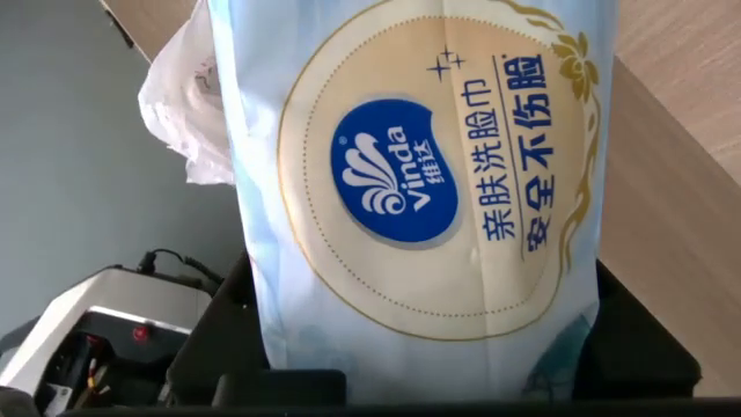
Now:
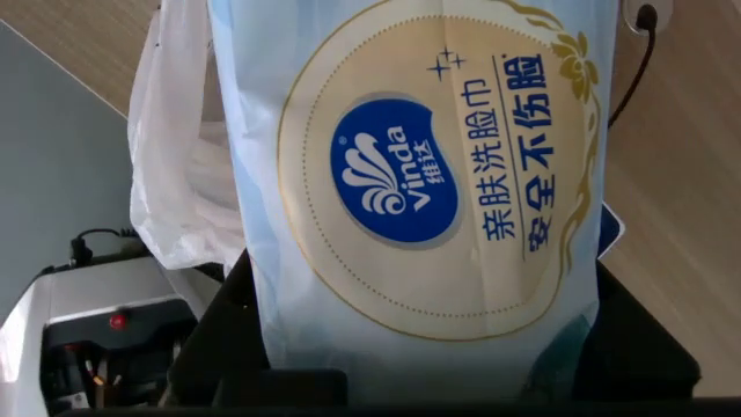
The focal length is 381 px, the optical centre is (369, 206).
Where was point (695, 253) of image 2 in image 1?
[646, 306]
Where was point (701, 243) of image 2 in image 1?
[652, 298]
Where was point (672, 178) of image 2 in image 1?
[612, 225]
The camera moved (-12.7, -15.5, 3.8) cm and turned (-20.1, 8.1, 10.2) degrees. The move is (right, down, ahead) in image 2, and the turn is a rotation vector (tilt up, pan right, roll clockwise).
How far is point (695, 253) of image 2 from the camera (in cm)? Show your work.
In image 1: (646, 306)
Lens distortion: small
Without the rotation = (646, 306) rotated by (20.1, -8.1, -10.2) degrees = (570, 127)
Disparity in y = 127 − 253 = -126 px
Pixels from centre = 127 − 206 = -79 px
Depth = (focal length × move down − pixels from centre × move ahead) ÷ disparity = (381 × (-15.5) − (-79) × 3.8) ÷ (-126) = (-5905.5 − (-300.2)) ÷ (-126) = -5605.3 ÷ (-126) = 44.5 cm
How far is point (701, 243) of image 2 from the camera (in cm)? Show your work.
In image 1: (652, 298)
Lens distortion: small
Without the rotation = (652, 298) rotated by (20.1, -8.1, -10.2) degrees = (575, 118)
Disparity in x = 575 − 701 = -126 px
Pixels from centre = 575 − 369 = 206 px
Depth = (focal length × move right − pixels from centre × move ahead) ÷ disparity = (381 × (-12.7) − 206 × 3.8) ÷ (-126) = (-4838.7 − 782.8) ÷ (-126) = -5621.5 ÷ (-126) = 44.6 cm
